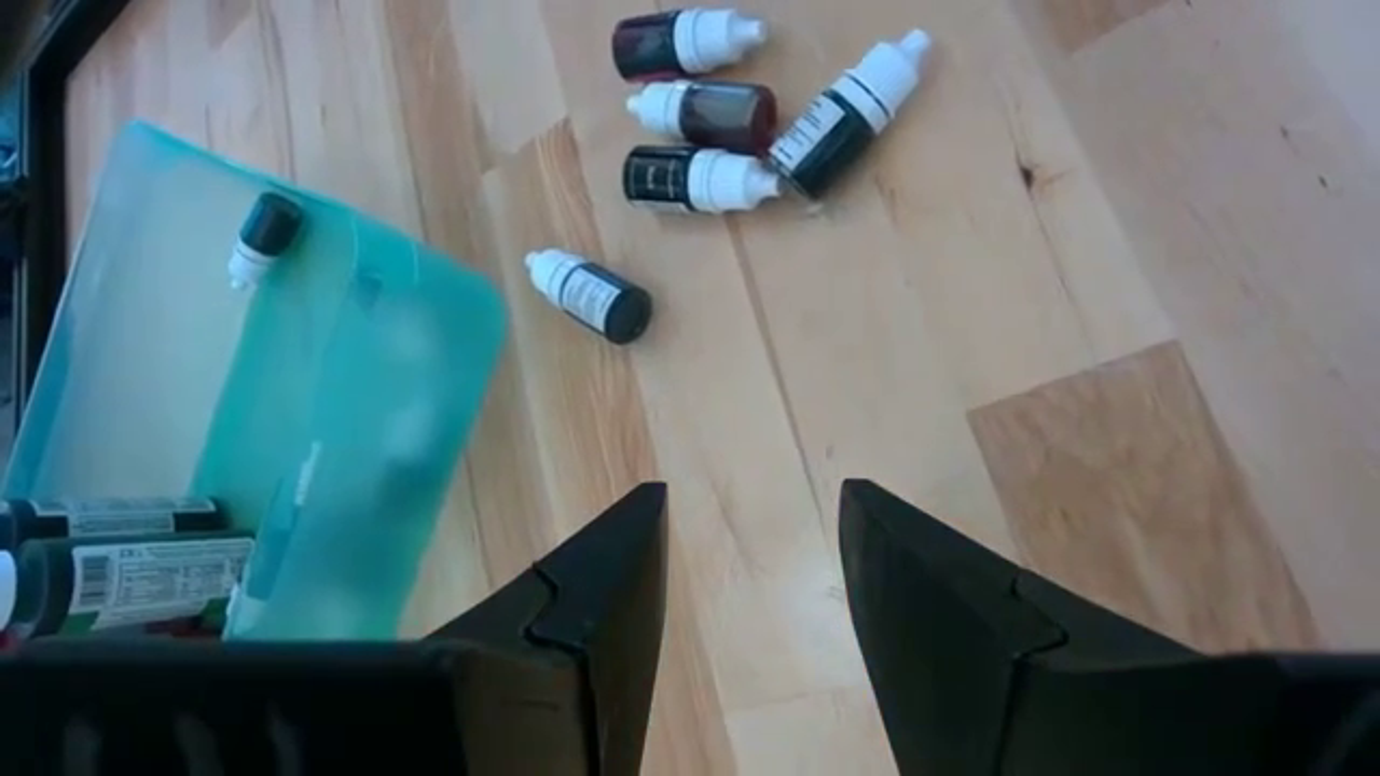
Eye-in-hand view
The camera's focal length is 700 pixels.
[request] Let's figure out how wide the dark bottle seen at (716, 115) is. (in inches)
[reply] The dark bottle seen at (716, 115): about 0.7 inches.
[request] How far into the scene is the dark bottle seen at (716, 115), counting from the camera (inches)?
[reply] 7.8 inches.
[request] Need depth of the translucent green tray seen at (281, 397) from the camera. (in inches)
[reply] Looks like 12.4 inches.
